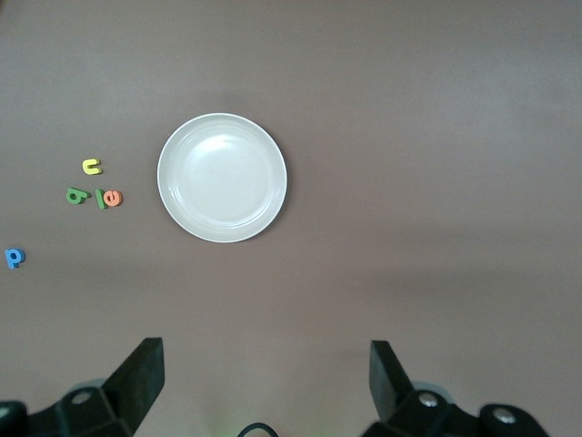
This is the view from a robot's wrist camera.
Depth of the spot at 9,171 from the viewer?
approx. 56.5 cm
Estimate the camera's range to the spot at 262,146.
approx. 54.1 cm
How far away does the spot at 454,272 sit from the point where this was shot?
approx. 58.6 cm
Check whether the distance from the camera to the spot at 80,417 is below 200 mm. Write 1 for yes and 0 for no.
1
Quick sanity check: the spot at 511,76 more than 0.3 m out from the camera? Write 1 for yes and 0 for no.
1
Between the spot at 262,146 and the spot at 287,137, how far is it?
approx. 4.3 cm
